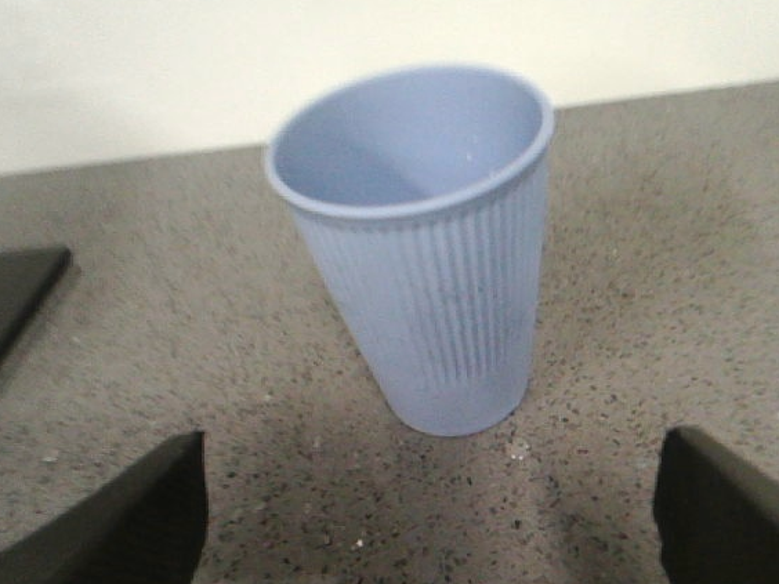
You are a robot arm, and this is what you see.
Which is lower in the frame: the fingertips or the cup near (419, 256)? the fingertips
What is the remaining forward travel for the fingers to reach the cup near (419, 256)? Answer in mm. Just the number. 66
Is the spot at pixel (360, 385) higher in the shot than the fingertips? yes
